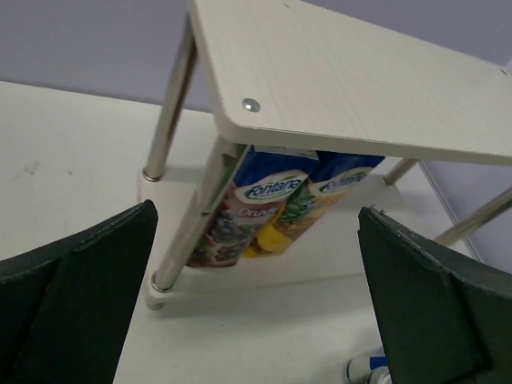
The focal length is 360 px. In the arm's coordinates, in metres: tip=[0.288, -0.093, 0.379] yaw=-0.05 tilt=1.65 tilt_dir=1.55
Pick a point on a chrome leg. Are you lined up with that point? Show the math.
Chrome leg: at (181, 75)
Where the gripper would land, going straight down: (238, 238)
Error right in the image ≈ -0.051 m
Error up in the image ≈ 0.245 m
Image right, in the arm's axes = (cos(yaw), sin(yaw)) = (cos(-0.05), sin(-0.05)) = (0.999, -0.050)
Image up, in the arm's axes = (-sin(yaw), cos(yaw)) = (0.050, 0.999)
Move = error right × image right + error up × image up = -0.051 × (0.999, -0.050) + 0.245 × (0.050, 0.999) = (-0.039, 0.247) m
Goal = tip + move = (0.288, -0.093) + (-0.039, 0.247) = (0.249, 0.154) m
Distance to move = √((-0.039)² + 0.247²) = 0.250 m
Lined up (within 0.02 m)? 0.250 ≥ 0.02, so no
